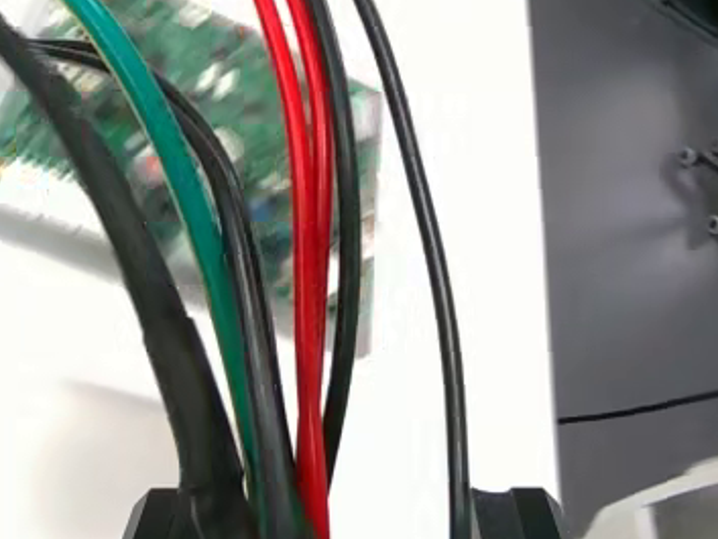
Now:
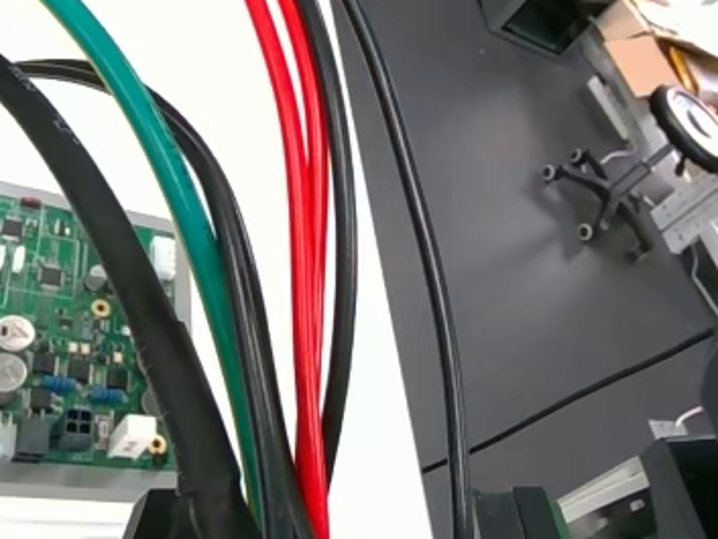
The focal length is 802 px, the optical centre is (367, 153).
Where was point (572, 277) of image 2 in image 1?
[693, 268]
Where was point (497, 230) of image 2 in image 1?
[624, 205]
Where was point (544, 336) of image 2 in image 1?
[655, 321]
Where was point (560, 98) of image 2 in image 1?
[711, 84]
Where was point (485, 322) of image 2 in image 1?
[597, 294]
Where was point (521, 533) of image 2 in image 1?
on the gripper
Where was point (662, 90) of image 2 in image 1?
out of view
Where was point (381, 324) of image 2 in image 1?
[534, 251]
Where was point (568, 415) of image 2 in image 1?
[666, 406]
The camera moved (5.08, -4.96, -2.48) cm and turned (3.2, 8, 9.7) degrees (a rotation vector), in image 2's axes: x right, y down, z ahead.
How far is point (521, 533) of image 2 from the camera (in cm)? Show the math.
In image 1: it moves with the camera, so can't triangulate
Estimated depth ~ 8.9 cm
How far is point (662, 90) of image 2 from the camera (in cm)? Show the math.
In image 1: out of view, so can't triangulate
Estimated depth ~ 257.0 cm
